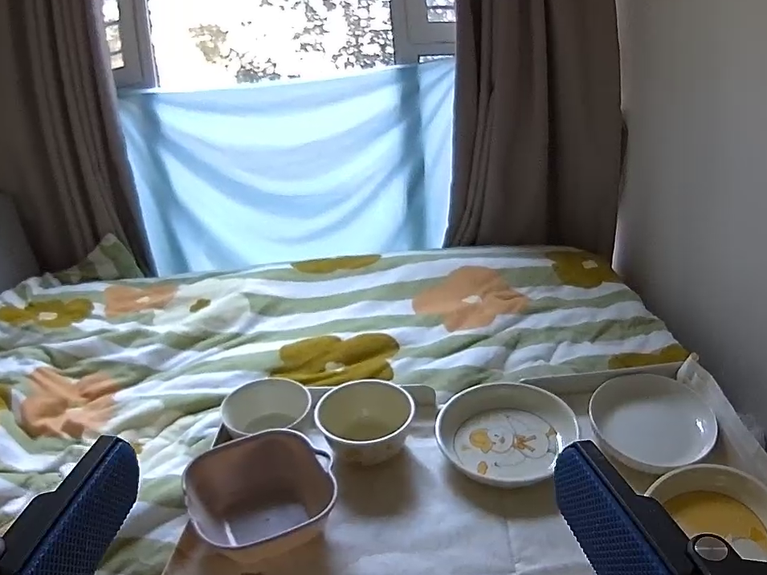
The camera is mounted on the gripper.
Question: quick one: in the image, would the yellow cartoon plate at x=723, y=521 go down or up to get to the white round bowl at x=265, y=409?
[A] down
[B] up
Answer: B

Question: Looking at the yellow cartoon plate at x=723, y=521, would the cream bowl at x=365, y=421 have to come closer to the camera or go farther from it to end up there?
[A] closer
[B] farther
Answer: A

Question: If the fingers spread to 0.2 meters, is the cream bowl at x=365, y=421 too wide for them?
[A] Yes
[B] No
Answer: B

